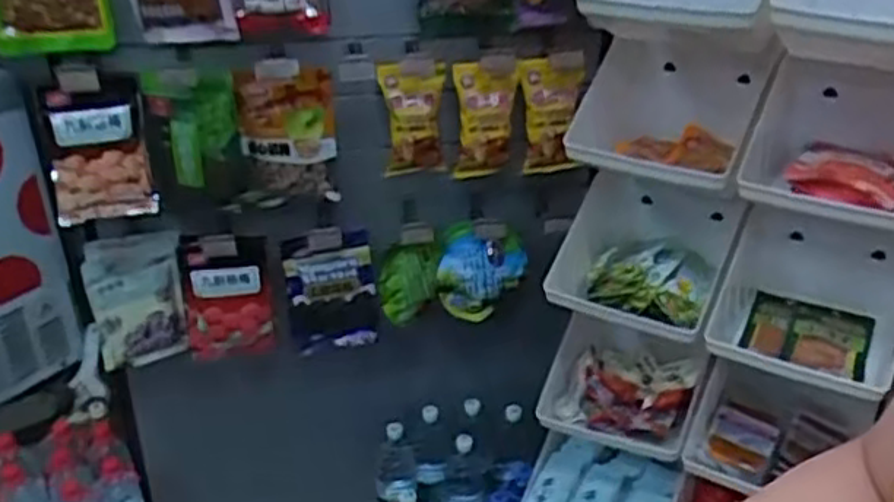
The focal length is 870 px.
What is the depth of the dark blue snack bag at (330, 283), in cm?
163.4
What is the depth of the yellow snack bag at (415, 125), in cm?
156.1
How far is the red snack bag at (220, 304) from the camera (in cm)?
157.2
